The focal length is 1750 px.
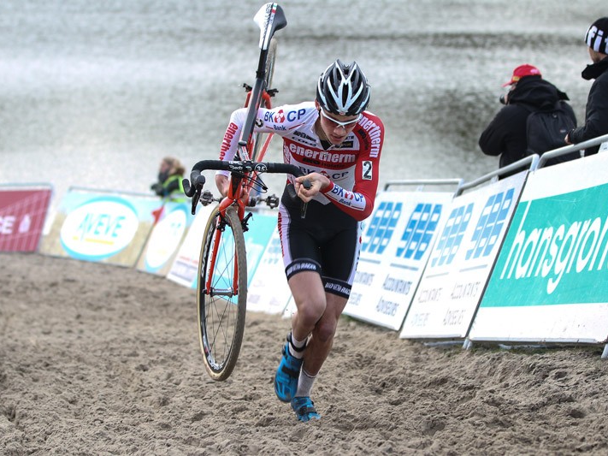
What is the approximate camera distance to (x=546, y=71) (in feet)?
193

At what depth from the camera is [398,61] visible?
71.7 metres

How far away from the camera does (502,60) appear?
220ft

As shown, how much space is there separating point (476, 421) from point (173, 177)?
20.4m

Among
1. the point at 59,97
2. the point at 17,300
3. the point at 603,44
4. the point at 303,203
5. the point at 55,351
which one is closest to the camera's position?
the point at 303,203

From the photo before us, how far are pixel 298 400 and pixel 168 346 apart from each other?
6727mm

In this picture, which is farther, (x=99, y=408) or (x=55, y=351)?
(x=55, y=351)

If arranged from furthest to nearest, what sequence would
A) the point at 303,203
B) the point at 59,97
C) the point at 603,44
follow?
the point at 59,97
the point at 603,44
the point at 303,203

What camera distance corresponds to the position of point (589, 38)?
14.5 m

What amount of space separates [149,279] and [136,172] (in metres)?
26.6

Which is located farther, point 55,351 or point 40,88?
point 40,88

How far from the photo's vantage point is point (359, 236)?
12.0m

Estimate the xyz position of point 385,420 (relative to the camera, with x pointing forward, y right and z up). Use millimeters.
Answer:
(11716, 544, -1289)

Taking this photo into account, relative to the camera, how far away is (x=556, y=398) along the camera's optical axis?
37.7 feet

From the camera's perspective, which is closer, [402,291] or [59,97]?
[402,291]

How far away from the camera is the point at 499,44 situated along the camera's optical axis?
7327cm

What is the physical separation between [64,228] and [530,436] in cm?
2536

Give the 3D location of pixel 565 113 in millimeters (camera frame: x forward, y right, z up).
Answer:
(16456, 2464, 1079)

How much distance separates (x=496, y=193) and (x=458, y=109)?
131 feet

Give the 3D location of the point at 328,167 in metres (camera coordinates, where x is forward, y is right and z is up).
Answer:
(11.82, 0.17, 0.41)

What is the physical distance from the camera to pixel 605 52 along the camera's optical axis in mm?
14441

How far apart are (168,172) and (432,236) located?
45.0 feet

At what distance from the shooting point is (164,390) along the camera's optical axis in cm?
1450
